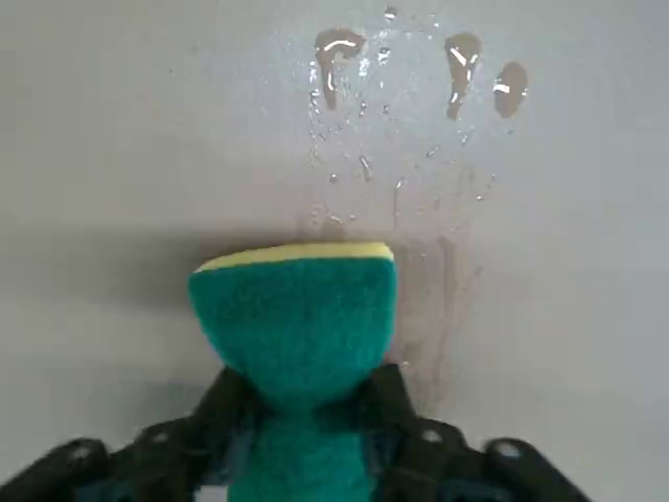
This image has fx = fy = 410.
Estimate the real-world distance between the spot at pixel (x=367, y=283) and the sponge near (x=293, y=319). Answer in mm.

26 mm

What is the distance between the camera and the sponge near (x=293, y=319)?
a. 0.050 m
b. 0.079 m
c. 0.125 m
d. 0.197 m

c

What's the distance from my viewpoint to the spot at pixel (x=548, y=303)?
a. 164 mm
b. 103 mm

a

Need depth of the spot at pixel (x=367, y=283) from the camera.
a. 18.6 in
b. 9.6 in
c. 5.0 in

c

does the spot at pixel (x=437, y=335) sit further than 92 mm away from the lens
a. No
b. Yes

b

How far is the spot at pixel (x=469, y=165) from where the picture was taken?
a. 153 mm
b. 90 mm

a

